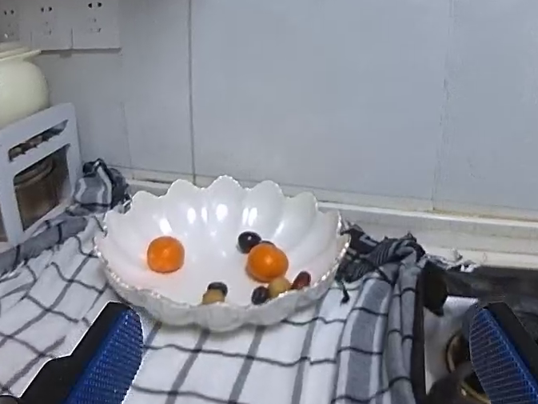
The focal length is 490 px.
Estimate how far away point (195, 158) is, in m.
0.696
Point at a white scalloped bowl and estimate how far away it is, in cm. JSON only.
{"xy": [208, 219], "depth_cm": 64.2}
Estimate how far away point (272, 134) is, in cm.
66.1
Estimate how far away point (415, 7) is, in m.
0.569
